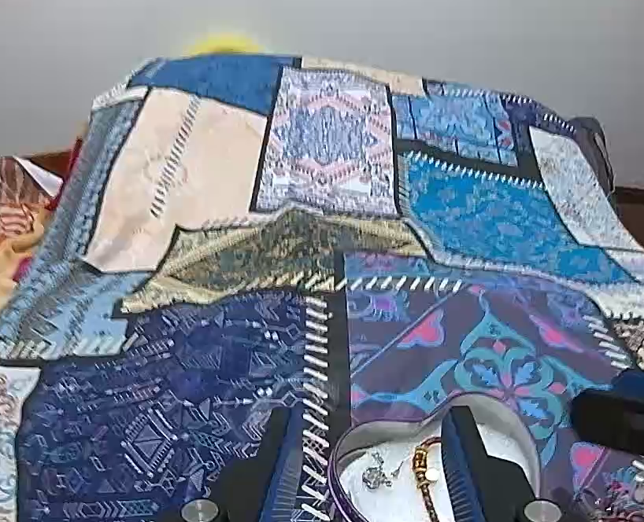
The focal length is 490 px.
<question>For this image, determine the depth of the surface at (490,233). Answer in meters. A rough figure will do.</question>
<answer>approx. 0.53m</answer>
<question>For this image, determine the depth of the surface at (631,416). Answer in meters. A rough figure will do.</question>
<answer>approx. 0.13m</answer>
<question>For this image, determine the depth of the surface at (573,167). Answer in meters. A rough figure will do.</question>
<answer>approx. 0.69m</answer>
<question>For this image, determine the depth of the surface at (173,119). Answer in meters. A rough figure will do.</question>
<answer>approx. 0.57m</answer>
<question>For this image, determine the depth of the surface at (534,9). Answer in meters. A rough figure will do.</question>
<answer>approx. 1.28m</answer>
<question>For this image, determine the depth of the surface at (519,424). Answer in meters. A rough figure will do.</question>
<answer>approx. 0.21m</answer>
